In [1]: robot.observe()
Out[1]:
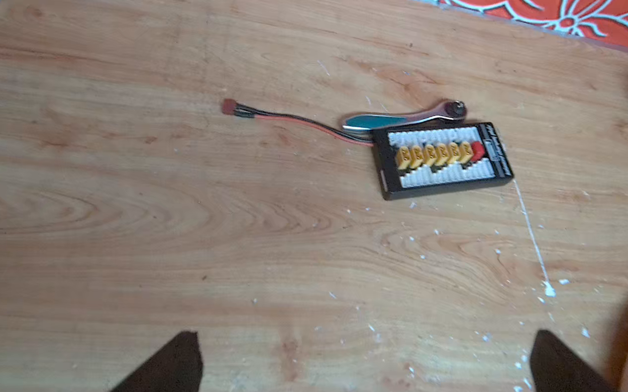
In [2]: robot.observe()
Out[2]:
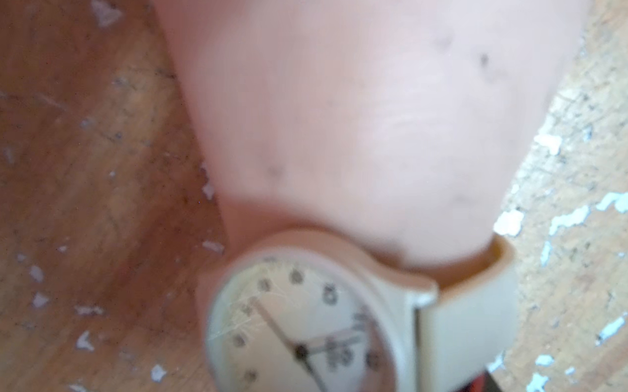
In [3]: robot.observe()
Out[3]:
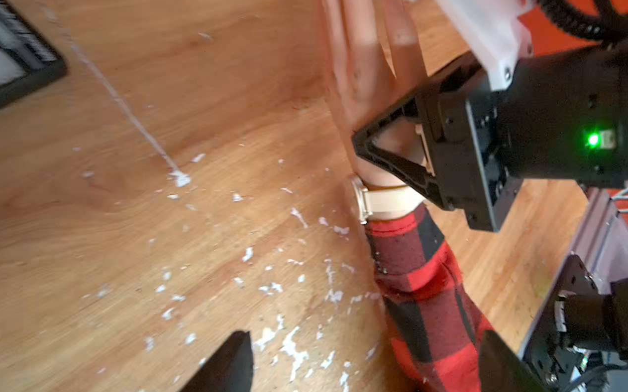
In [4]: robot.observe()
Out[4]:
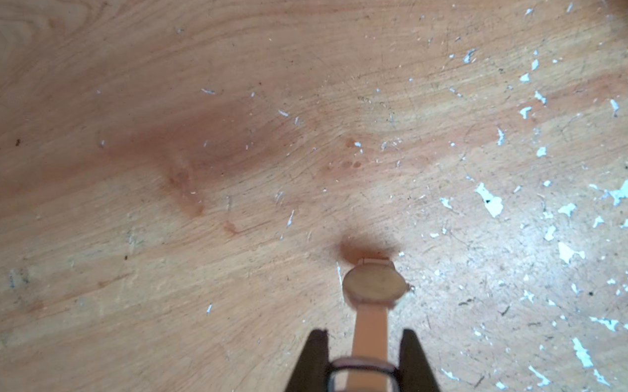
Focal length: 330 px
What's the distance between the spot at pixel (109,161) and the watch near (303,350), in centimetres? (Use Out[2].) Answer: 7.5
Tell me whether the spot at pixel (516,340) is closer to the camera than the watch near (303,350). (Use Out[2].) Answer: no
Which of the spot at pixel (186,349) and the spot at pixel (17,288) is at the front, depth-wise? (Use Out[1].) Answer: spot at pixel (186,349)
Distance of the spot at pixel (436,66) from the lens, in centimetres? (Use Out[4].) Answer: 16.2
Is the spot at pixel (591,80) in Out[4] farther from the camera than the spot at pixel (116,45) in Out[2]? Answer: yes
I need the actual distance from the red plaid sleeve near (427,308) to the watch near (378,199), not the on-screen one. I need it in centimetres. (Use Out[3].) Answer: 8.9
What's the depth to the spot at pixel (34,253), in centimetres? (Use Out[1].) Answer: 28.2
